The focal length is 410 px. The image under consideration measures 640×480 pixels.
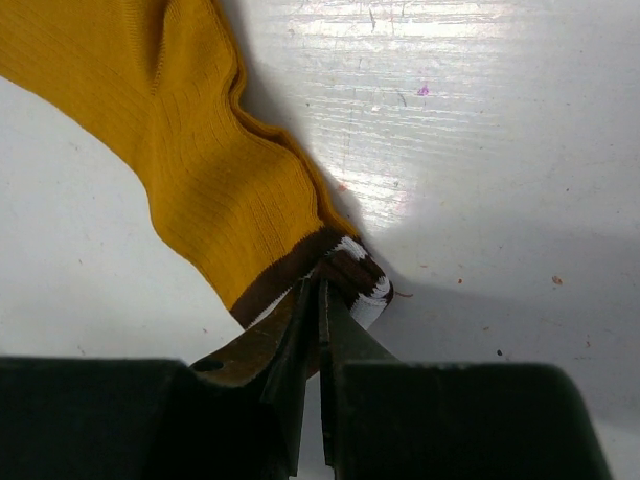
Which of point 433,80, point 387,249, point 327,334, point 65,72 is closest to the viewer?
point 327,334

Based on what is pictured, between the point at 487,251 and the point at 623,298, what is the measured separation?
37 mm

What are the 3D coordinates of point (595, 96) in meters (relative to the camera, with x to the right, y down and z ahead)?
(0.067, -0.035, 0.098)

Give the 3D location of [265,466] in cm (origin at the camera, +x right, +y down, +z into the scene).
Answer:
(-0.9, 3.6, 6.5)

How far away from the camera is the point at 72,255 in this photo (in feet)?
0.866

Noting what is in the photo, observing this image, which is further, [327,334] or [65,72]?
[65,72]

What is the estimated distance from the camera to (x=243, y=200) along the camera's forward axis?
161mm

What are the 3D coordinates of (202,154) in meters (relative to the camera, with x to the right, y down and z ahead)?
(-0.044, -0.032, 0.155)

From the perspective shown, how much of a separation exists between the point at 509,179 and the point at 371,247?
5.1 centimetres

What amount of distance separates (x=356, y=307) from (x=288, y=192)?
1.89 inches

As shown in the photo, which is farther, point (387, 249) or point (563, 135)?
point (387, 249)

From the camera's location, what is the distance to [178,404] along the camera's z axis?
33mm

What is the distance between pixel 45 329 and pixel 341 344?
33.1 centimetres

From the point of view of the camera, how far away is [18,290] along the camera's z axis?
33.0 cm

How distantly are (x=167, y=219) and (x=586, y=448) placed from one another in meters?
0.173

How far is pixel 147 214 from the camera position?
0.682 feet

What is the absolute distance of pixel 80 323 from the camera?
291 mm

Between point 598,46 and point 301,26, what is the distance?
0.277 ft

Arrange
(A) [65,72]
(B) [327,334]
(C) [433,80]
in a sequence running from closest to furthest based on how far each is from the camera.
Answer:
(B) [327,334] < (C) [433,80] < (A) [65,72]

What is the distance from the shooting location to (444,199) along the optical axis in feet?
0.413

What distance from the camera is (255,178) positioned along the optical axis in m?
0.154

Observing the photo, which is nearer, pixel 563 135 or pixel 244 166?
pixel 563 135

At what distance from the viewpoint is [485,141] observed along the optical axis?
0.375ft
